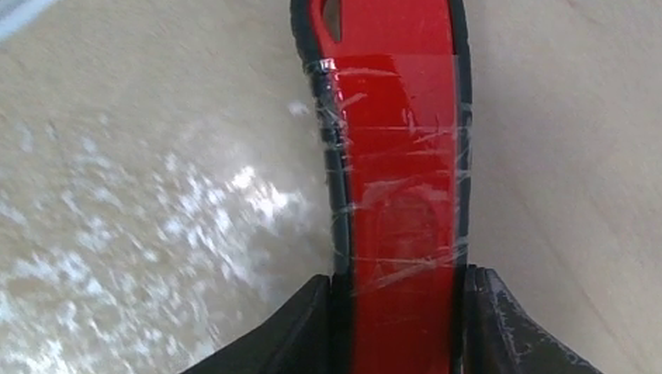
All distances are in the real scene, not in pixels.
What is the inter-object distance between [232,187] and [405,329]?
5.7 centimetres

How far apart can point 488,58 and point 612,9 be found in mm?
38

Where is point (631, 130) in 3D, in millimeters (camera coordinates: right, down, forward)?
(82, -16, 154)

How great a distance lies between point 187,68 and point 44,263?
0.192 ft

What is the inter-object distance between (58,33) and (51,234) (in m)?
0.049

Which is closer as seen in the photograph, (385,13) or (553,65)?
(385,13)

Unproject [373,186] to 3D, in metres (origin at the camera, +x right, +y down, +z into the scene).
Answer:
(0.010, 0.000, 0.131)

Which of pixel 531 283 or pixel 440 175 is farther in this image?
pixel 531 283

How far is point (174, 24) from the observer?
0.158 m

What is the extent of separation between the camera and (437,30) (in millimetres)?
128

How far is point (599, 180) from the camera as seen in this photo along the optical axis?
0.506ft

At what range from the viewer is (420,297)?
0.436 feet

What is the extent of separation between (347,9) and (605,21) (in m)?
0.075

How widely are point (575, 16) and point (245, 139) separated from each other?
3.68 inches

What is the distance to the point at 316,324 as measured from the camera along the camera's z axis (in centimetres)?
11.6

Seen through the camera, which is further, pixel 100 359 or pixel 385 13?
pixel 100 359

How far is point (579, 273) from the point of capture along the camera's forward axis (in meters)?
0.155

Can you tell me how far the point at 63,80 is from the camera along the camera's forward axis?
15.9 centimetres

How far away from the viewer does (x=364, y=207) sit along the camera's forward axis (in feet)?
0.430

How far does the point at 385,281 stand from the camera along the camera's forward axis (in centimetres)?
13.3

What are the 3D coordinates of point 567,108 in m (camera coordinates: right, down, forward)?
(0.064, -0.021, 0.155)
